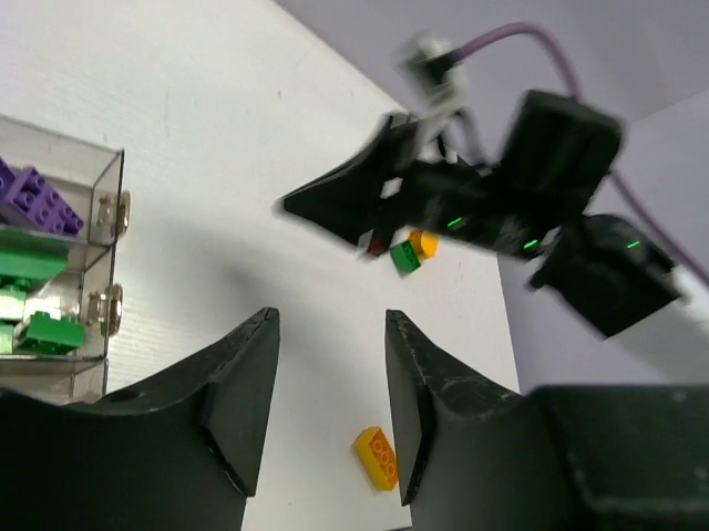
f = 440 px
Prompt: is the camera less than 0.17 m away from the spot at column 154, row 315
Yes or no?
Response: no

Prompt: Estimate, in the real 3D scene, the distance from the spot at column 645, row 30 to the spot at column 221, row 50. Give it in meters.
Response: Estimated: 0.667 m.

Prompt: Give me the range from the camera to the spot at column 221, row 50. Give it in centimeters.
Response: Roughly 52.7 cm from the viewpoint.

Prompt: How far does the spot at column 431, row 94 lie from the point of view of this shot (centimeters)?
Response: That's 27.6 cm.

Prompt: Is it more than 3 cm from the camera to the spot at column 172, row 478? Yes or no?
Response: yes

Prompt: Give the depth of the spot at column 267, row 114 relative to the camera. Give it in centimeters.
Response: About 55.3 cm from the camera.

